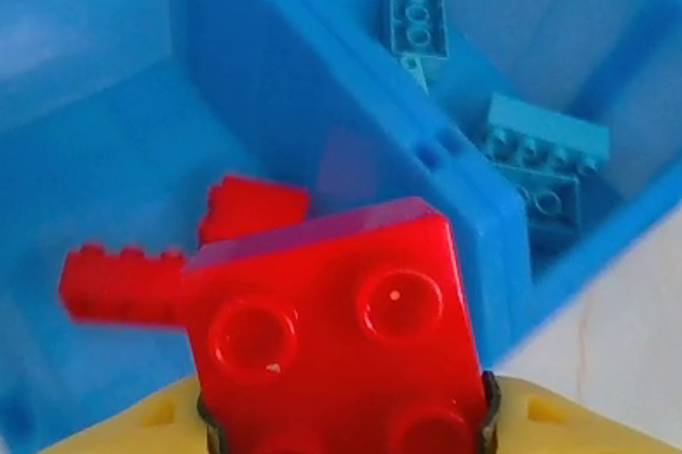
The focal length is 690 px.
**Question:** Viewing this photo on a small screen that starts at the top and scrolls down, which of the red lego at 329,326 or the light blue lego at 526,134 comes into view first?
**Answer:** The light blue lego.

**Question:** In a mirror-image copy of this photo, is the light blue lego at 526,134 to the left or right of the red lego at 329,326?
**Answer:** Left.

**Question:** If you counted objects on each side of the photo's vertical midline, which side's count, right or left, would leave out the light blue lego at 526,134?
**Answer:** Left.

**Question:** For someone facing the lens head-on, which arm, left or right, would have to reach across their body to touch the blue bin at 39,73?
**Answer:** Left.

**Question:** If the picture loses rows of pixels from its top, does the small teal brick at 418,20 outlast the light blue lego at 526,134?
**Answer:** No.

